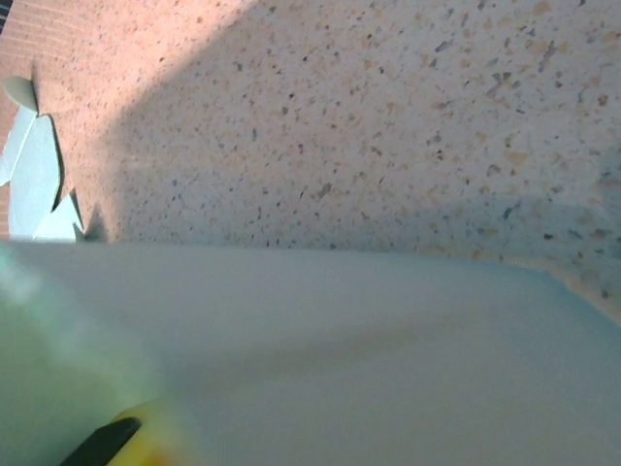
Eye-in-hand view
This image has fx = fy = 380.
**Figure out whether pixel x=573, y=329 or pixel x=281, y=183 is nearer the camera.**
pixel x=573, y=329

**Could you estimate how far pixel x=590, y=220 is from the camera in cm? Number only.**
9

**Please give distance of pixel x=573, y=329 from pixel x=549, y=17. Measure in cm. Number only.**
8

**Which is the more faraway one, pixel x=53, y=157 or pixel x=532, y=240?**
pixel x=53, y=157

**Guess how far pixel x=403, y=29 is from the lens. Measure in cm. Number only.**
12

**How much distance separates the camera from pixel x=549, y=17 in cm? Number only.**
9

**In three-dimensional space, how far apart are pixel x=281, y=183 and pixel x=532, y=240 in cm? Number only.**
10

